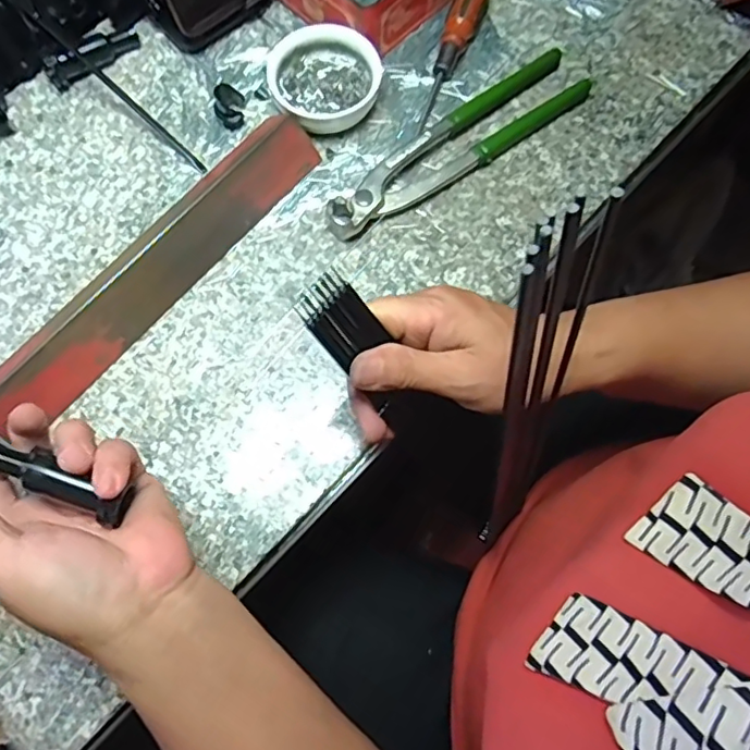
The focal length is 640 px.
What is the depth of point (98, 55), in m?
0.43
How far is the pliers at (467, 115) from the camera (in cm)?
41.5
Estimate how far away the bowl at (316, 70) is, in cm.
42.2
